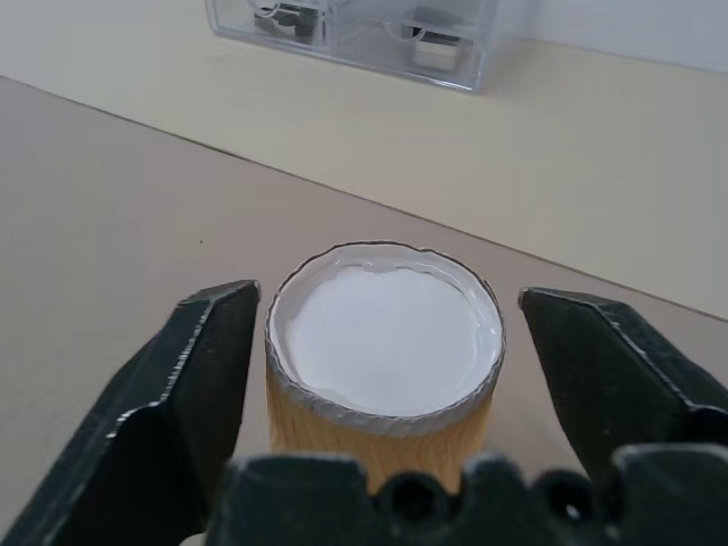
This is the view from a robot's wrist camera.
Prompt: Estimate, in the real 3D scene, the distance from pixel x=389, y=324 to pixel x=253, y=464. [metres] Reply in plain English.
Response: Roughly 0.056 metres in a straight line.

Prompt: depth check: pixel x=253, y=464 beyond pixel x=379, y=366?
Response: no

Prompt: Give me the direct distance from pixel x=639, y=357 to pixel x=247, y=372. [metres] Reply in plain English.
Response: About 0.068 metres.

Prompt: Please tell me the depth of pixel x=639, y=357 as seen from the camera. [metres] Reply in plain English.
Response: Close to 0.064 metres.

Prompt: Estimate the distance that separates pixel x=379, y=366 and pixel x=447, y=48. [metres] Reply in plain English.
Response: Roughly 0.408 metres.

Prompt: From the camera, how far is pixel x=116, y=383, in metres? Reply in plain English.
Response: Roughly 0.060 metres from the viewpoint.

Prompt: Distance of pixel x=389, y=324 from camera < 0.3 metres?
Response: yes

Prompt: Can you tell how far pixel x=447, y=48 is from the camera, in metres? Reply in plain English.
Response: Its depth is about 0.421 metres.

